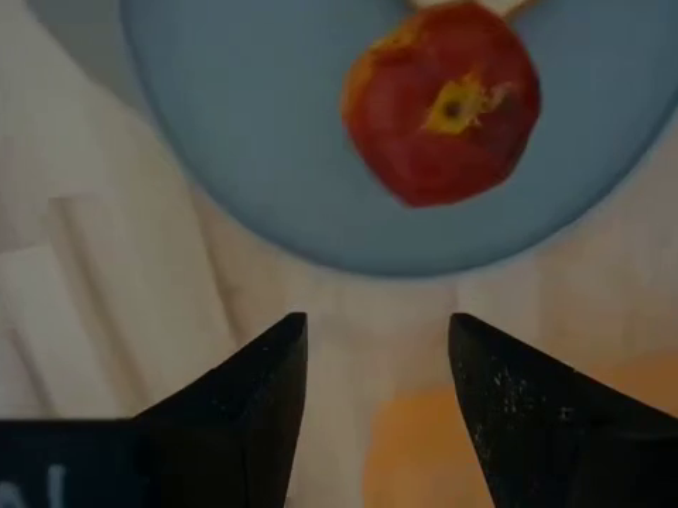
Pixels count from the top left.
What's the camera's distance to point (334, 76)?

22.8 centimetres

Seen from the camera, which is farther off, point (89, 326) or point (100, 110)?

point (89, 326)

How far is point (548, 210) away from point (199, 69)?

19.2 centimetres

Give me the range from the camera to point (199, 69).

23.0 centimetres

Does the gap between the lens and point (548, 210) exceed 10 centimetres? Answer yes or no.

yes

Estimate the real-world distance between point (326, 113) and point (334, 76).

1.8 centimetres

